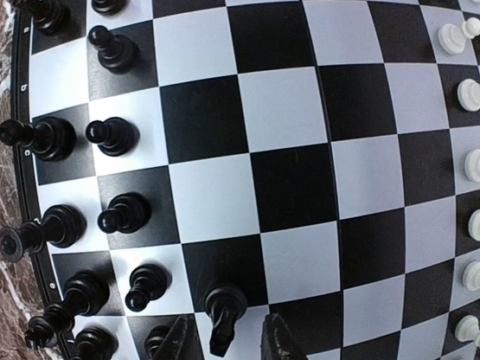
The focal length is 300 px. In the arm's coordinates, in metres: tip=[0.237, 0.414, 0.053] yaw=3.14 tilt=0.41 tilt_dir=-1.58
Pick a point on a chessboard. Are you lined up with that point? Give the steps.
Chessboard: at (294, 162)
Spot straight below the gripper: (229, 321)
Gap right in the image: about 0.025 m
Gap up in the image: about 0.057 m
Image right, in the arm's axes = (cos(yaw), sin(yaw)) = (cos(3.14), sin(3.14)) = (-1.000, 0.002)
Image up, in the arm's axes = (-sin(yaw), cos(yaw)) = (-0.002, -1.000)
Move = gap right * image right + gap up * image up = 0.025 * (-1.000, 0.002) + 0.057 * (-0.002, -1.000) = (-0.025, -0.057) m
Target = tip + move = (0.237, 0.414) + (-0.025, -0.057) = (0.212, 0.357) m
Distance to move = sqrt((-0.025)^2 + (-0.057)^2) = 0.062 m
Lined up (within 0.02 m)? 0.062 >= 0.02, so no
